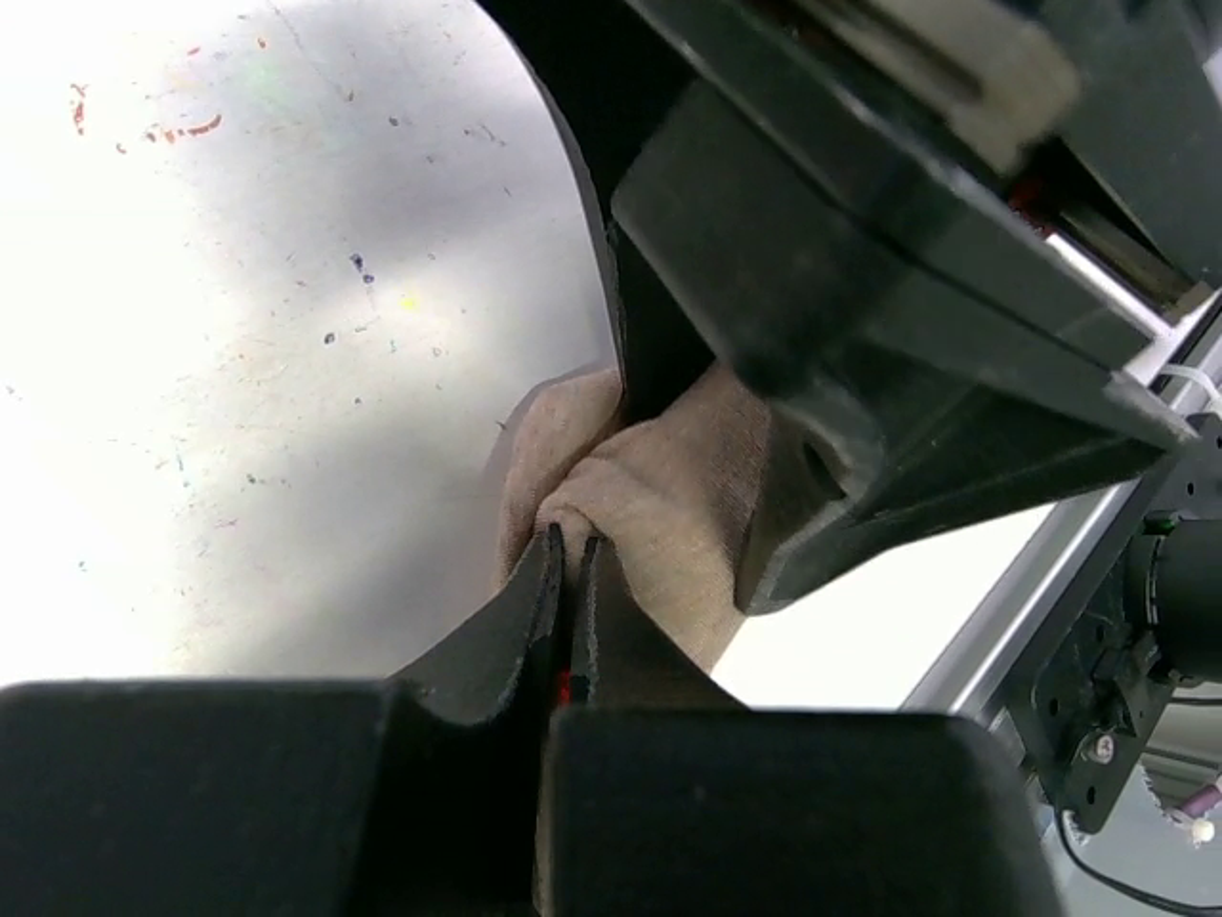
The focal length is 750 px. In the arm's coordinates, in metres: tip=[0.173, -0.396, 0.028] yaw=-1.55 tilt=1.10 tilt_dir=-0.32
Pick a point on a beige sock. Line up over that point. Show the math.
Beige sock: at (669, 507)
Spot straight below the gripper: (530, 551)
Offset right in the picture ≈ 0.013 m
Offset up in the picture ≈ 0.009 m
Picture right, in the arm's axes = (cos(yaw), sin(yaw)) = (cos(-1.55), sin(-1.55)) = (0.021, -1.000)
Picture up, in the arm's axes = (-sin(yaw), cos(yaw)) = (1.000, 0.021)
Move = offset right × picture right + offset up × picture up = 0.013 × (0.021, -1.000) + 0.009 × (1.000, 0.021) = (0.009, -0.013) m
Goal = tip + move = (0.173, -0.396) + (0.009, -0.013) = (0.182, -0.409) m
Distance to move = √(0.009² + (-0.013)²) = 0.016 m
Lined up before moving (within 0.02 m)? 0.016 < 0.02, so yes
